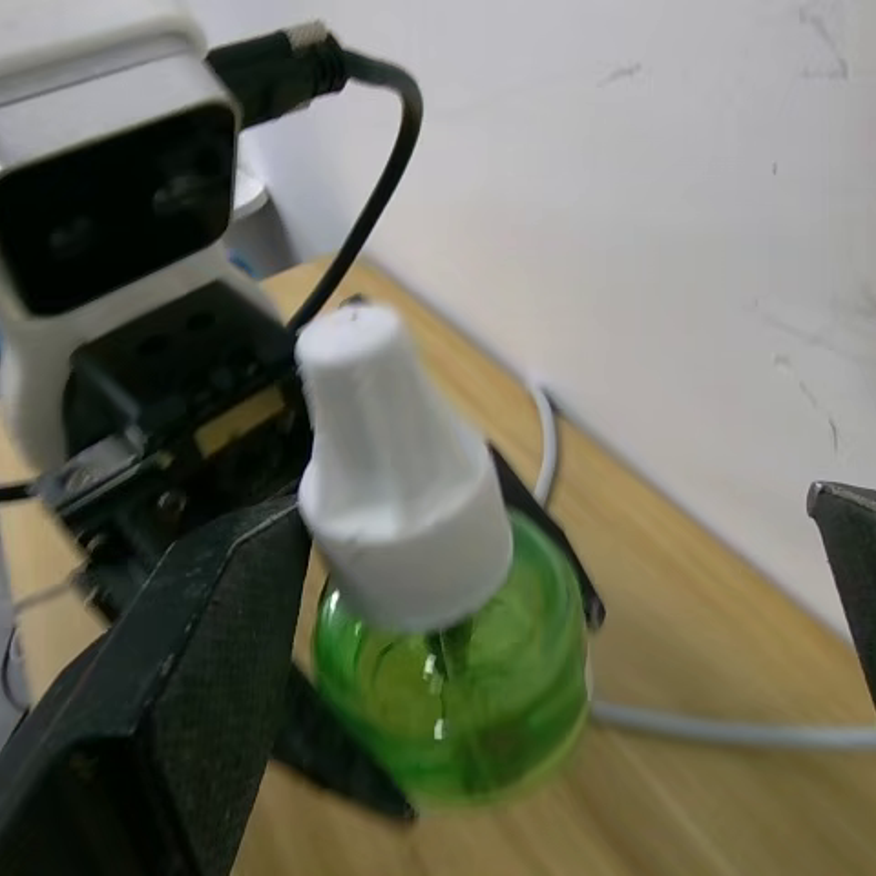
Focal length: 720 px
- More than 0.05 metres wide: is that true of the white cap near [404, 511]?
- no
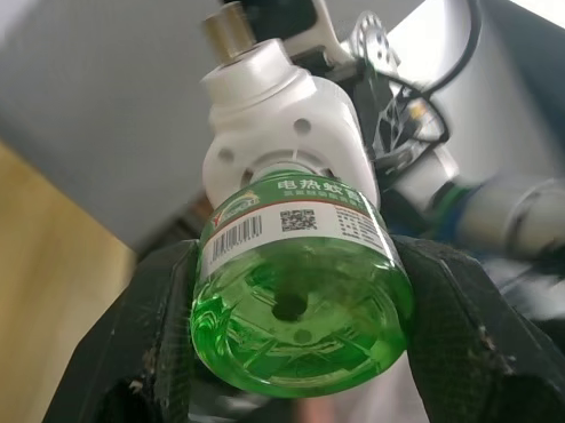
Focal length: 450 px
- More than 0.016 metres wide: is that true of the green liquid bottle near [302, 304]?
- yes
